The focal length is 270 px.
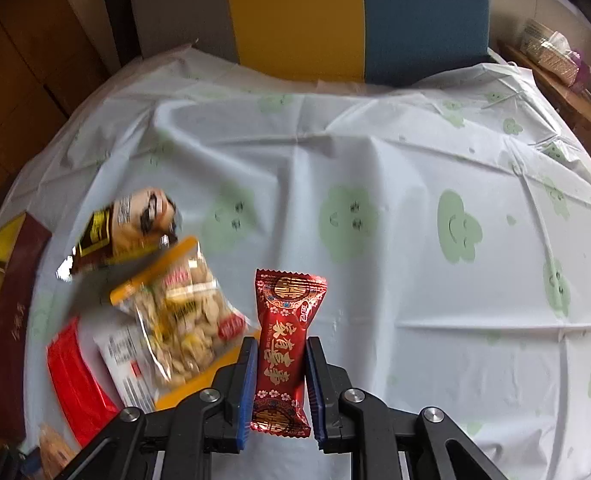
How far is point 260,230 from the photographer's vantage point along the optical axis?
0.197 meters

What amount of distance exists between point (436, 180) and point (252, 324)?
0.636 feet

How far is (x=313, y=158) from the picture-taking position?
0.751ft

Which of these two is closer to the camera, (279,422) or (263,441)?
(279,422)

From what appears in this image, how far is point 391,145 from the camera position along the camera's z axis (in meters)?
0.228

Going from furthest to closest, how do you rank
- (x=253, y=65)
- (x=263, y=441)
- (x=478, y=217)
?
(x=253, y=65) → (x=478, y=217) → (x=263, y=441)

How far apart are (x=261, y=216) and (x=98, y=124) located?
40.7cm

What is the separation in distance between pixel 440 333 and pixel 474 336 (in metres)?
0.029

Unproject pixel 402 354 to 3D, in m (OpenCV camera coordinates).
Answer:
(0.068, 0.069, 0.144)

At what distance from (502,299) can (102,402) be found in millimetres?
306

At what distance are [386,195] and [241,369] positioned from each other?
169 millimetres

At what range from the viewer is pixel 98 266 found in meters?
0.170

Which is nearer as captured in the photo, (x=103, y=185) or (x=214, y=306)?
(x=214, y=306)

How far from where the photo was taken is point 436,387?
13.0cm

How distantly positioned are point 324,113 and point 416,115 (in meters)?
0.107

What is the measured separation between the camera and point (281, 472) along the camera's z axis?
111mm

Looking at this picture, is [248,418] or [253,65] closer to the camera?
[248,418]

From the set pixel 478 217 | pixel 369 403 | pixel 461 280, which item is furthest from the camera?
pixel 478 217

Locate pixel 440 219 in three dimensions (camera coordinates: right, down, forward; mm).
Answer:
(116, -20, 191)

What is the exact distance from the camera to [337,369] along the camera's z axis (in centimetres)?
9.3

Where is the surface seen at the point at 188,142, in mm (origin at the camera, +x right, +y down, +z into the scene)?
(-110, -106, 250)

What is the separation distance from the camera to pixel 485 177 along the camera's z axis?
21.0 centimetres

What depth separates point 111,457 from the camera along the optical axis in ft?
0.131
